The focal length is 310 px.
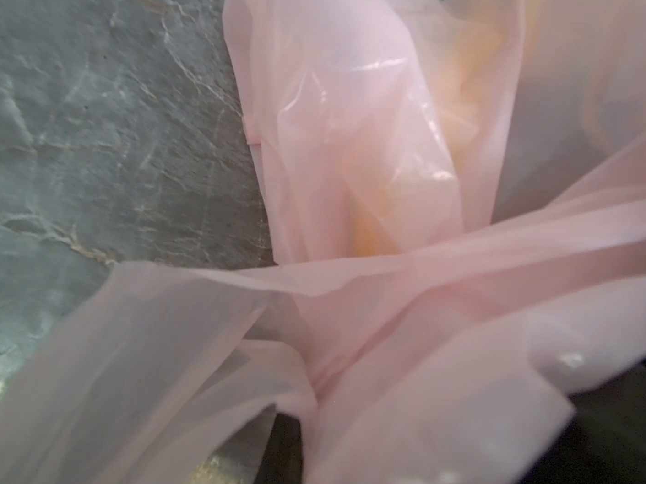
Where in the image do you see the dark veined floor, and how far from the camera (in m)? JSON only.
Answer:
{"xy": [32, 160], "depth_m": 0.072}

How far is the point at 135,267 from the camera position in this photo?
0.278 feet

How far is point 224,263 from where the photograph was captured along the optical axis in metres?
0.098

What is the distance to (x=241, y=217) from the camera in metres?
0.100

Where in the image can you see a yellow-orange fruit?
[380,235]

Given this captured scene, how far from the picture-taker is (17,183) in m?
0.070

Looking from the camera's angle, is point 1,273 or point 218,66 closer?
point 1,273

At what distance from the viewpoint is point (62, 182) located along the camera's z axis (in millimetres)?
75

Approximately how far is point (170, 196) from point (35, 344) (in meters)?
0.048

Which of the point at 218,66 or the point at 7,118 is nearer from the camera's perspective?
the point at 7,118

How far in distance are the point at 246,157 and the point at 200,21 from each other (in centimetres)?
4.0

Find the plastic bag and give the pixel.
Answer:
(342, 111)

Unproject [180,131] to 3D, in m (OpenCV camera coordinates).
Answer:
(-0.043, -0.031, 0.089)

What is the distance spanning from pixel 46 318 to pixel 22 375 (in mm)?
13

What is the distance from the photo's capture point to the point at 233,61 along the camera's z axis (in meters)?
0.096

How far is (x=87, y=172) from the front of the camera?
0.078 m

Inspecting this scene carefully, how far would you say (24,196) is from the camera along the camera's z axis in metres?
0.071

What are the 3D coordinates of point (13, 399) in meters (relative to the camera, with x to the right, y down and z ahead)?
(-0.075, 0.035, 0.071)

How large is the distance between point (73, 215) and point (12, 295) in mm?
22
